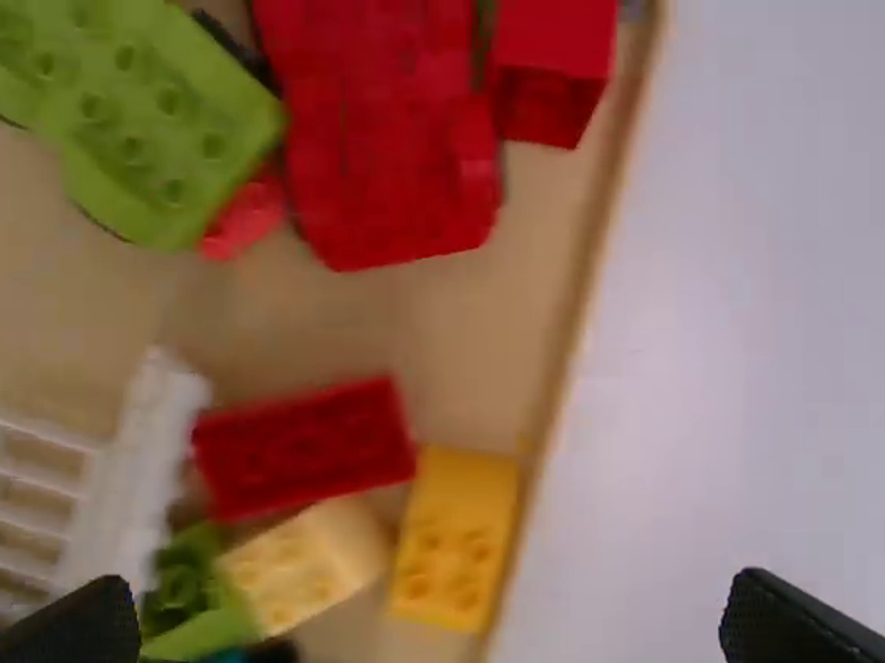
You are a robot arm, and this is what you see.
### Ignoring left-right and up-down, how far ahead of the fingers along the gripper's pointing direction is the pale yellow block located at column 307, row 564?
approximately 3.1 inches

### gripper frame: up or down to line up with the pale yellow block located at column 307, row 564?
down

